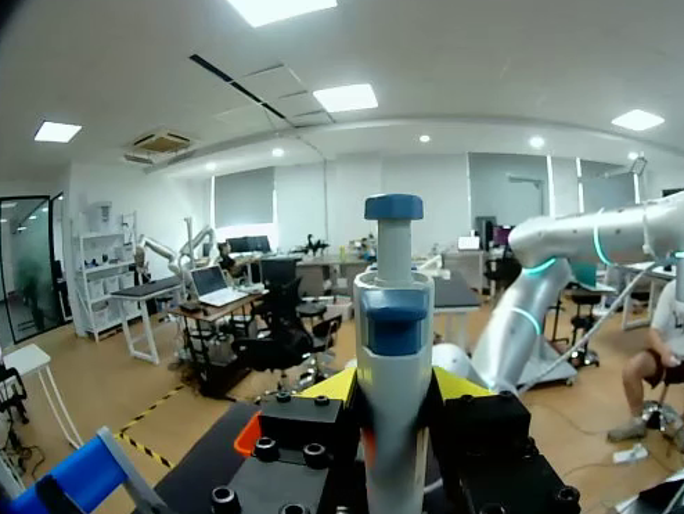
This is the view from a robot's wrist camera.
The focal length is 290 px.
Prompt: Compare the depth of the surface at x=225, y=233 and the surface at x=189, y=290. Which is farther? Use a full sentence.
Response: For the surface at x=225, y=233 versus the surface at x=189, y=290, the deeper object is the surface at x=225, y=233.

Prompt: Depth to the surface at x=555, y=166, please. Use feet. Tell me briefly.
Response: The surface at x=555, y=166 sits 14.4 feet from the camera.

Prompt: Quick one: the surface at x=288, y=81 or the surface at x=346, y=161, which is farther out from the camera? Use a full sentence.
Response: In terms of distance to the camera, between the surface at x=346, y=161 and the surface at x=288, y=81 the larger belongs to the surface at x=346, y=161.

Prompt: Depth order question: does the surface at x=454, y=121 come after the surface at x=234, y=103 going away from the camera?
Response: Yes.

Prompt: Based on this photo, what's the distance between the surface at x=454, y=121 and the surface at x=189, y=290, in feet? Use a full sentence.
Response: As the crow flies, the surface at x=454, y=121 to the surface at x=189, y=290 is 11.9 feet.

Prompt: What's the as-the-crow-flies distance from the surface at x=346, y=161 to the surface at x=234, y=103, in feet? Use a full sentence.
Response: The straight-line distance between the surface at x=346, y=161 and the surface at x=234, y=103 is 8.9 feet.

